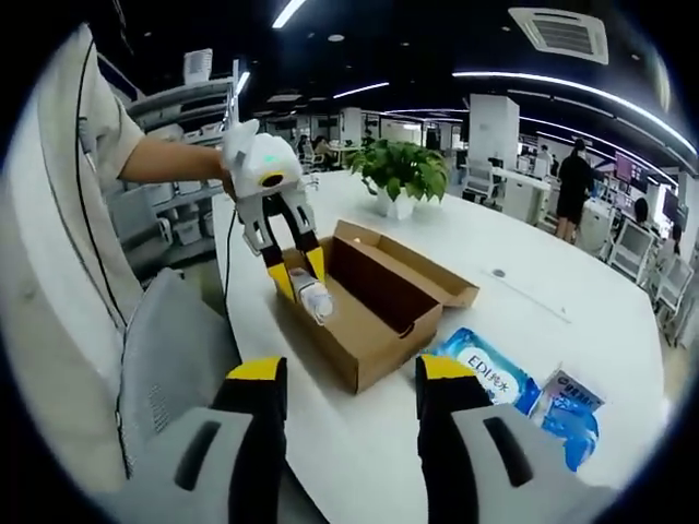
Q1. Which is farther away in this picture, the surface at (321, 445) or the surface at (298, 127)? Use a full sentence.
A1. Between the surface at (321, 445) and the surface at (298, 127), the more distant from the lens is the surface at (298, 127).

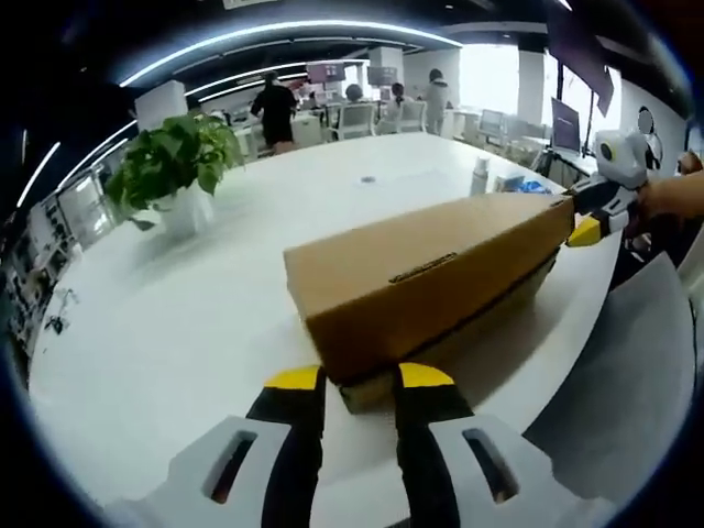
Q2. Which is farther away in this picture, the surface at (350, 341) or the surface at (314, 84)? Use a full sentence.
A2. Between the surface at (350, 341) and the surface at (314, 84), the more distant from the lens is the surface at (314, 84).

